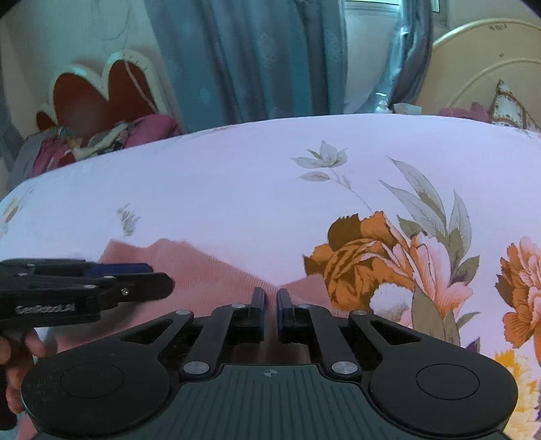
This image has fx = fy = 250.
**Say which is nearer to the lens: pixel (421, 50) or pixel (400, 159).**
pixel (400, 159)

**Say which is nearer to the lens: pixel (62, 305) or pixel (422, 300).**
pixel (62, 305)

**camera to pixel (284, 281) distance pls
I need it in centimeters. Leave out the unit.**
18.1

**how far away is pixel (190, 280) from the camera in this shot
I need it in centimeters. Leave out the unit.**
16.1

**Depth estimate for pixel (335, 305), please. I need it in centimeters. Leave out the unit.**
16.5

